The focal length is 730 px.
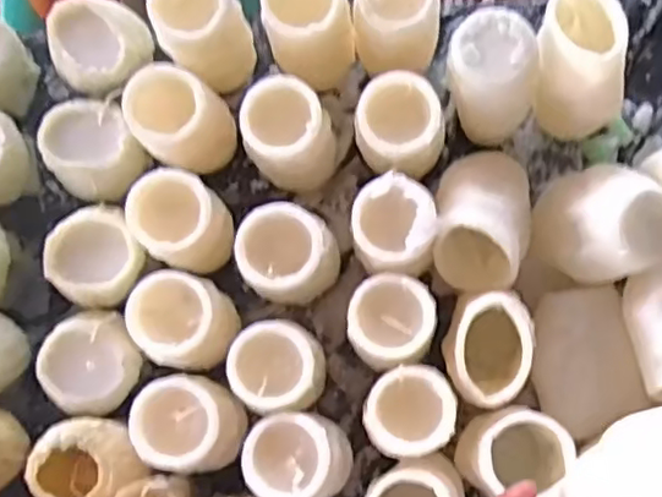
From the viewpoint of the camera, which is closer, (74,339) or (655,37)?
(74,339)

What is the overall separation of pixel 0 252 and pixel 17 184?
61 millimetres

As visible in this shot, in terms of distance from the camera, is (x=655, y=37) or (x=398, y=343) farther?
(x=655, y=37)

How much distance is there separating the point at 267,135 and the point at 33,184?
0.23m

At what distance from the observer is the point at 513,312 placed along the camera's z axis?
0.49 m

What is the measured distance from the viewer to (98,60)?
0.60 metres

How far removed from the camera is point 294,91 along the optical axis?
1.732 feet

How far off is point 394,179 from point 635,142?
0.23 m

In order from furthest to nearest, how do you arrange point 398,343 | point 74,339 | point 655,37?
point 655,37, point 74,339, point 398,343

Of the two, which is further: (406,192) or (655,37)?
(655,37)

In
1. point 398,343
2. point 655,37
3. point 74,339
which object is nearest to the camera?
point 398,343

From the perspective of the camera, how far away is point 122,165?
1.909 feet

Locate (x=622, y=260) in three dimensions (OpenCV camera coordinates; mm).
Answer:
(203, 8, 497)

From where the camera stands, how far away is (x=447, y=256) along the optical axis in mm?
552

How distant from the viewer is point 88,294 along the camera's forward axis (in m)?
0.56

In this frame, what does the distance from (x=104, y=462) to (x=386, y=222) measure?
0.26m

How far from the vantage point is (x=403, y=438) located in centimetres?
47.7

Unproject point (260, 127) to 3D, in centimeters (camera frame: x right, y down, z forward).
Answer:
(-4.9, -8.4, 52.7)

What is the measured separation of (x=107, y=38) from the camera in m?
0.61

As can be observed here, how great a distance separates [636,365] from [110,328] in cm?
39.0

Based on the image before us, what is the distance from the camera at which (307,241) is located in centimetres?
51.2

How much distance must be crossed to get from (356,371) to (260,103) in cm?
22.6

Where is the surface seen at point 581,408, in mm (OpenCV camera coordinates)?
(189, 120, 532)
